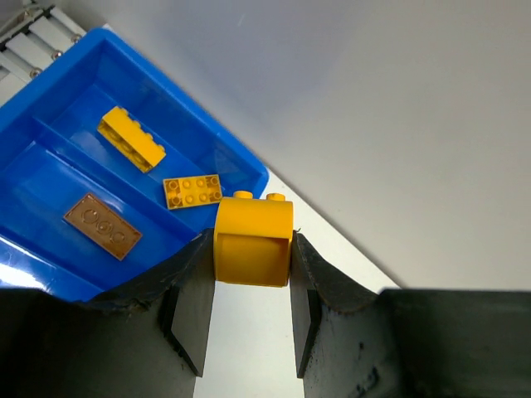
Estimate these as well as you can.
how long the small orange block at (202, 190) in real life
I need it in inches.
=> 2.4 in
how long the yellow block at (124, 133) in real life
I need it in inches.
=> 2.5 in
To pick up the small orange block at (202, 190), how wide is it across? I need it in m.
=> 0.032 m
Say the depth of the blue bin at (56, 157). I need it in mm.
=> 297 mm
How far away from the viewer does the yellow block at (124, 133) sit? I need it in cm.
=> 30.8 cm
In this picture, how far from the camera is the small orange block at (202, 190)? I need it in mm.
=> 358 mm
